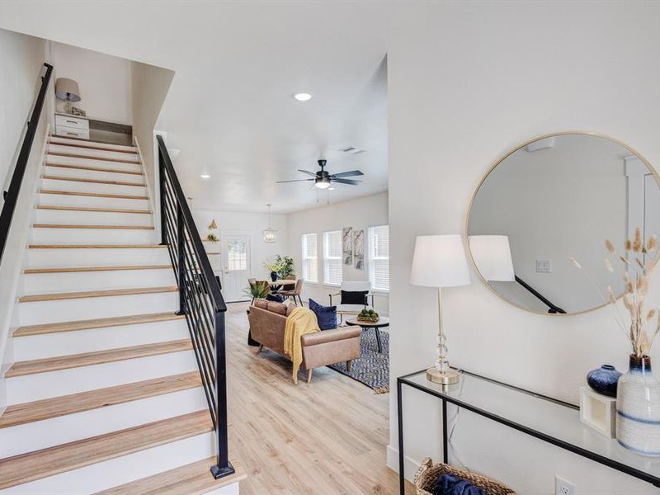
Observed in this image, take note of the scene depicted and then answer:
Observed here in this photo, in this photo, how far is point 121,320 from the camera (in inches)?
95.4

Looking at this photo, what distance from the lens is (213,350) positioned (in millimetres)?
1907

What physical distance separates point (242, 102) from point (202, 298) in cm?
181

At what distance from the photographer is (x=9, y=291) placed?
2084 mm

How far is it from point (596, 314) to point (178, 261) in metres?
2.61

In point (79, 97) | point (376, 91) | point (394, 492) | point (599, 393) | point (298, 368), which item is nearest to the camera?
point (599, 393)

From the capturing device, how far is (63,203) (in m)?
3.37

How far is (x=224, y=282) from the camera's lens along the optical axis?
32.7ft

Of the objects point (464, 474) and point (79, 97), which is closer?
point (464, 474)

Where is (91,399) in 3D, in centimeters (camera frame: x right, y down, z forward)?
(-133, 85, 192)

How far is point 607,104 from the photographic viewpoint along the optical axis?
4.55ft

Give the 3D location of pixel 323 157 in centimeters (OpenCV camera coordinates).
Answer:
(-9, -123, 482)

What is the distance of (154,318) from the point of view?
245cm

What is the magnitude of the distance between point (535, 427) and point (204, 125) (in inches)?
141

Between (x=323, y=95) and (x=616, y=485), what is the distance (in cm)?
288

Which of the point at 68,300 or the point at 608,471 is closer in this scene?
the point at 608,471

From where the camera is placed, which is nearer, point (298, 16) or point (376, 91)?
point (298, 16)

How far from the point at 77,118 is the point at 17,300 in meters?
4.29

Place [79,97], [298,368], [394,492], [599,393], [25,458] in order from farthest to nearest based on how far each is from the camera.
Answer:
[79,97] > [298,368] > [394,492] > [25,458] > [599,393]

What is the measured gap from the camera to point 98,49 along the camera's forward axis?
230 centimetres

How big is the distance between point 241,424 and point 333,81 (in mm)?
2888

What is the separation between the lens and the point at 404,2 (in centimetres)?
190

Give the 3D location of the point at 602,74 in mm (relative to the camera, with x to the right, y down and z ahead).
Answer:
(1059, -672, 1393)
